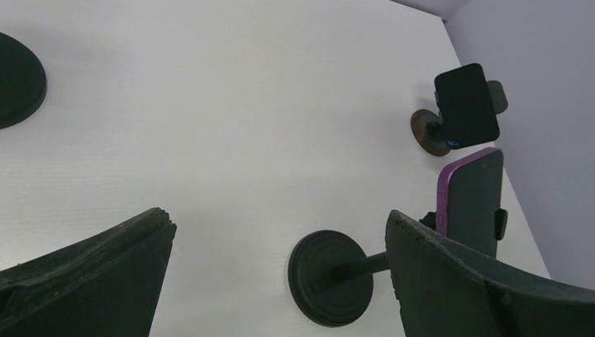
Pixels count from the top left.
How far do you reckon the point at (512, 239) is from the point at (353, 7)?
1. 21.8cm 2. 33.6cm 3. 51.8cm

3

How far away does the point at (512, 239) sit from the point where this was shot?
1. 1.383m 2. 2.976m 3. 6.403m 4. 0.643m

4

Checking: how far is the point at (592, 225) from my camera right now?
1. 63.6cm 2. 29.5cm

1

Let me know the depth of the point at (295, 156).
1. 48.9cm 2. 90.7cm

1

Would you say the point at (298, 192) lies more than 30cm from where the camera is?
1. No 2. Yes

2

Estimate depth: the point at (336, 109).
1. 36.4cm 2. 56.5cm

2

